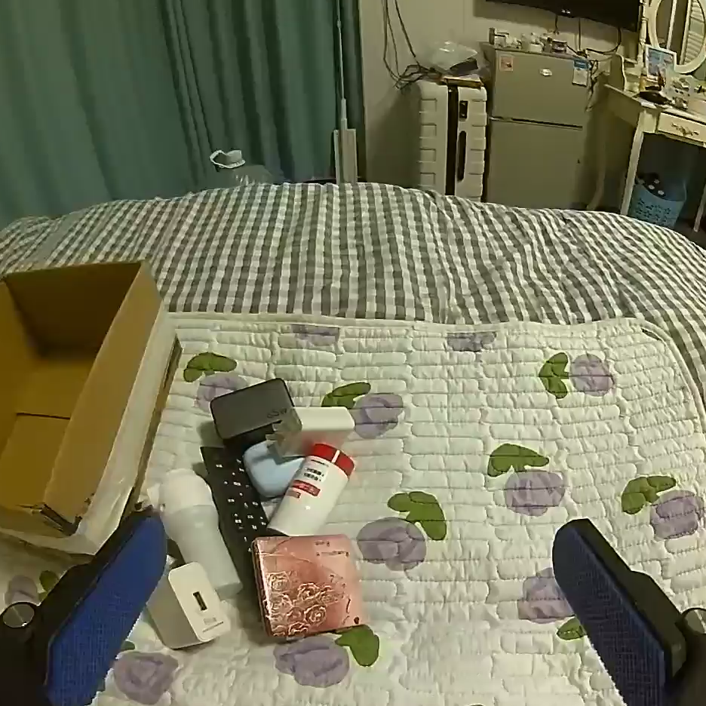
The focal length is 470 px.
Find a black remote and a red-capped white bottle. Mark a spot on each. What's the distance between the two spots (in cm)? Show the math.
Black remote: at (238, 514), depth: about 32.1 cm
Red-capped white bottle: at (314, 488), depth: about 32.2 cm
Offset in the image plane: about 6.0 cm
Depth offset = 32.2 - 32.1 = 0.1 cm
Straight-line distance = sqrt(offset in the image plane^2 + depth offset^2) = sqrt(6.0^2 + 0.1^2) = 6.0 cm
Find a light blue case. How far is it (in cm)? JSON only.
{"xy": [268, 469], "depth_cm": 35.2}
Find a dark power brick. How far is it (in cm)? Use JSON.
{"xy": [253, 409], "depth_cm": 37.0}
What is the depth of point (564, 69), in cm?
138.6
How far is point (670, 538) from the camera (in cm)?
26.6
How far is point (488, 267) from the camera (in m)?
0.504
